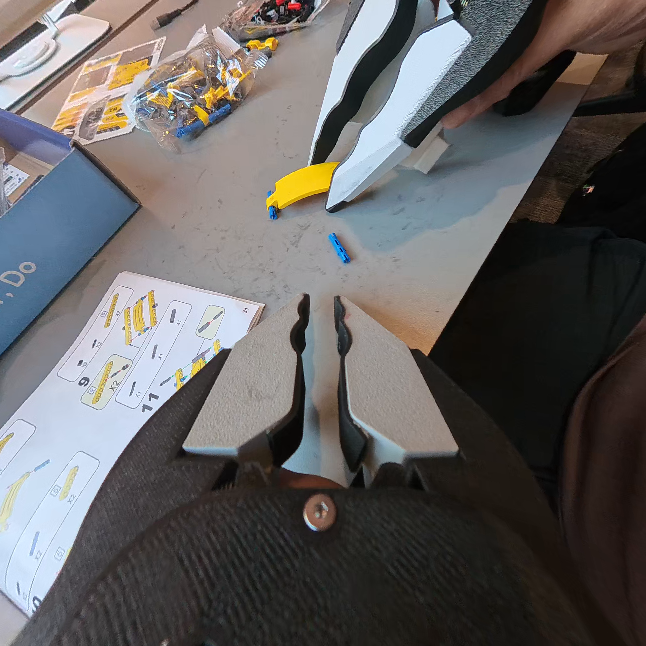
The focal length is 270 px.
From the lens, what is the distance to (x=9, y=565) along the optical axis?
133 mm

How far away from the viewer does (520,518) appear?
0.052 metres

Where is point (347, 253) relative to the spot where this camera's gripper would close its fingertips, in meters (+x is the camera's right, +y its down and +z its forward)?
(0.016, -0.030, 0.022)

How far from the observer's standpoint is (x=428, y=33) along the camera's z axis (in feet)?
0.382

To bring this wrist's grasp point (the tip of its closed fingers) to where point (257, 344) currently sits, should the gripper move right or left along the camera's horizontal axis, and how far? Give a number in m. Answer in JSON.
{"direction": "left", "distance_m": 0.023}

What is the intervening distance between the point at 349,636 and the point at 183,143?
0.334 meters

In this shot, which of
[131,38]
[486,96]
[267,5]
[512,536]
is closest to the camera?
[512,536]

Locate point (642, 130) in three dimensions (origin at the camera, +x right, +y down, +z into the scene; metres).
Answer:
(0.641, -0.388, 0.544)

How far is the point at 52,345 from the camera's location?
19.5 cm

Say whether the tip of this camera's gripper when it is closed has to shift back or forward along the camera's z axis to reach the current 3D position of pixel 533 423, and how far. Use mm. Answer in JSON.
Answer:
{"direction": "forward", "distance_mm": 53}

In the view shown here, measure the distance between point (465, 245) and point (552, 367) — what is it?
0.131 metres

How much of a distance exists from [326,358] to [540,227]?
24.4cm

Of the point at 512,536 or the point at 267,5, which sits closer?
the point at 512,536

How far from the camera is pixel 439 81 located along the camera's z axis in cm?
11.6

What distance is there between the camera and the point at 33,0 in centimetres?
31.3

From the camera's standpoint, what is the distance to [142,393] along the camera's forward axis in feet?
0.534

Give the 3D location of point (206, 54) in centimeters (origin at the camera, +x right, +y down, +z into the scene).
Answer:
(-10.5, -24.3, 24.5)

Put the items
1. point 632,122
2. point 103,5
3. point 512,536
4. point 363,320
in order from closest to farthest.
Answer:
point 512,536, point 363,320, point 103,5, point 632,122

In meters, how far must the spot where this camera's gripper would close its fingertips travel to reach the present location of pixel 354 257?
0.039

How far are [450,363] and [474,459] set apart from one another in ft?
0.649

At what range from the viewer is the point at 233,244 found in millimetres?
197

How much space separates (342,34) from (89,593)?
234mm

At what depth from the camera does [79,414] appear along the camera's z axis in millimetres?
163

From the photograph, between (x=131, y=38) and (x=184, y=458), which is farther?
(x=131, y=38)

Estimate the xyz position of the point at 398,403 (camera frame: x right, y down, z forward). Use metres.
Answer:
(0.021, 0.022, 0.076)

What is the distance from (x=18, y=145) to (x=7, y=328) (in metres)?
0.233

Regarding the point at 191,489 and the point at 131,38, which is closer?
the point at 191,489
